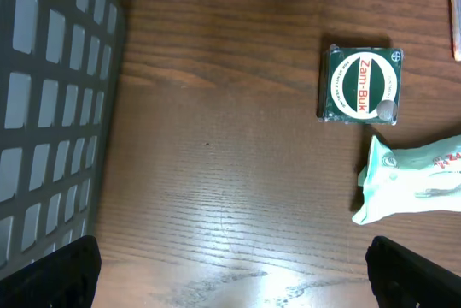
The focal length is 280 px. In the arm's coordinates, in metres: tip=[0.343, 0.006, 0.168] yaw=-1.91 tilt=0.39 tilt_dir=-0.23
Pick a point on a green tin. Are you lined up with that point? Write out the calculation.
Green tin: at (361, 85)
Where the gripper would land: (237, 176)
Error right in the image ≈ 0.105 m
Error up in the image ≈ 0.082 m
Image right, in the arm's axes = (cos(yaw), sin(yaw)) = (cos(-1.91), sin(-1.91)) = (-0.333, -0.943)
Image up, in the arm's axes = (-sin(yaw), cos(yaw)) = (0.943, -0.333)
Move = error right × image right + error up × image up = 0.105 × (-0.333, -0.943) + 0.082 × (0.943, -0.333) = (0.042, -0.126) m
Target = tip + move = (0.343, 0.006) + (0.042, -0.126) = (0.385, -0.120) m
Distance to move = √(0.042² + (-0.126)²) = 0.133 m
Lined up (within 0.02 m)? 0.133 ≥ 0.02, so no
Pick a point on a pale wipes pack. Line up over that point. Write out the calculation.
Pale wipes pack: at (429, 174)
Where the gripper would land: (237, 176)
Error right in the image ≈ 0.158 m
Error up in the image ≈ 0.010 m
Image right, in the arm's axes = (cos(yaw), sin(yaw)) = (cos(-1.91), sin(-1.91)) = (-0.333, -0.943)
Image up, in the arm's axes = (-sin(yaw), cos(yaw)) = (0.943, -0.333)
Move = error right × image right + error up × image up = 0.158 × (-0.333, -0.943) + 0.010 × (0.943, -0.333) = (-0.043, -0.152) m
Target = tip + move = (0.343, 0.006) + (-0.043, -0.152) = (0.300, -0.146) m
Distance to move = √((-0.043)² + (-0.152)²) = 0.158 m
Lined up already (within 0.02 m)? 0.158 ≥ 0.02, so no
